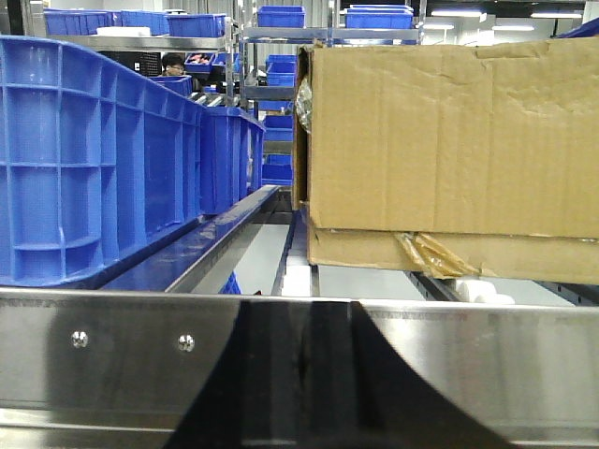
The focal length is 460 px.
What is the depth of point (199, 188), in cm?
67.4
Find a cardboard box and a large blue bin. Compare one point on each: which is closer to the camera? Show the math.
Cardboard box: pixel (462, 149), depth ≈ 38.4 cm
Large blue bin: pixel (100, 149), depth ≈ 34.0 cm
Depths: 34.0 < 38.4
Answer: large blue bin
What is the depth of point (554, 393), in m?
0.251
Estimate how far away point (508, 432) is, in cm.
25.1
